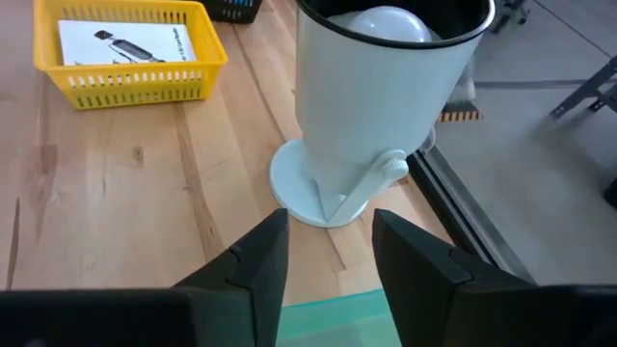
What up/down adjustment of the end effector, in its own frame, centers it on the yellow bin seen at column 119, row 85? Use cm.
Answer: up: 3 centimeters
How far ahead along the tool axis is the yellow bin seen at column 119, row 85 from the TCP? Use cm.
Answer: 20 centimeters
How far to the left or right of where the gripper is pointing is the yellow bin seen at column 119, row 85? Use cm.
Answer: left: 18 centimeters
